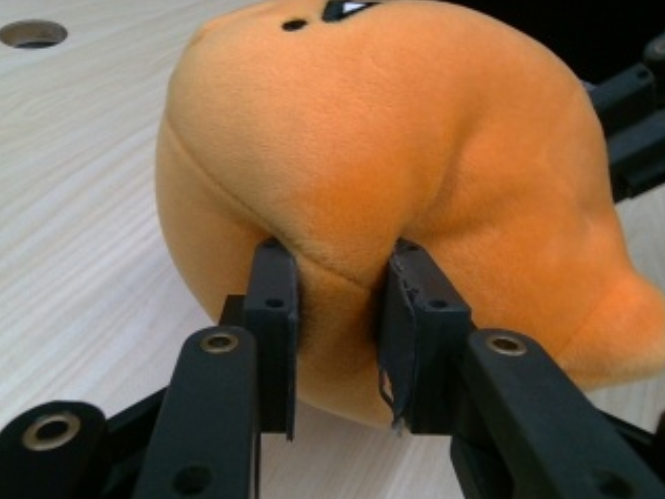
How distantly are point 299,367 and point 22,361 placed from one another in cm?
14.0

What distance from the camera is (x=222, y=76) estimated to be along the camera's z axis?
9.2cm

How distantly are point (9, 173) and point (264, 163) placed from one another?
226mm

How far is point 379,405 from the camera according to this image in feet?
0.381

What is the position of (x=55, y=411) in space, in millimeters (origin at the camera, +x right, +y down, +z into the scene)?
(-37, 22, 58)

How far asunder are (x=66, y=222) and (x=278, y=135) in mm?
189

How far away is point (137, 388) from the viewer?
0.592 ft

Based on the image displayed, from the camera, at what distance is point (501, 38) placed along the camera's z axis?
3.99 inches

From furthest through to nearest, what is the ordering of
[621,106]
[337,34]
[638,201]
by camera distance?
1. [638,201]
2. [621,106]
3. [337,34]

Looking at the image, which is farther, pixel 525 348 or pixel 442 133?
pixel 442 133

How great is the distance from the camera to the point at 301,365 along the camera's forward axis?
10.6cm

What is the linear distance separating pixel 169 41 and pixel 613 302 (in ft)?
1.230

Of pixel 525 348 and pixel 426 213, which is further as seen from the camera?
pixel 426 213

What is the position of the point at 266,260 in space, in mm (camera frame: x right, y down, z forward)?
(-13, 2, 92)

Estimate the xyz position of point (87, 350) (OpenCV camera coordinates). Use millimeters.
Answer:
(-104, 43, 186)

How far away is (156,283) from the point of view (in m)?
0.215

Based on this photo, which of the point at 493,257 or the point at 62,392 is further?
the point at 62,392

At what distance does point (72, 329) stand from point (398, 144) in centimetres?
17.0

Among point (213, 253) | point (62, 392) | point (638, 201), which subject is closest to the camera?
point (213, 253)

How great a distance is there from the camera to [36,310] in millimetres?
193

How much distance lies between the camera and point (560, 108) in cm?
10.7

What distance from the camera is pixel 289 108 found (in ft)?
0.293

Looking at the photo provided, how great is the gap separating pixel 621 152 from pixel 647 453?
10.2 cm
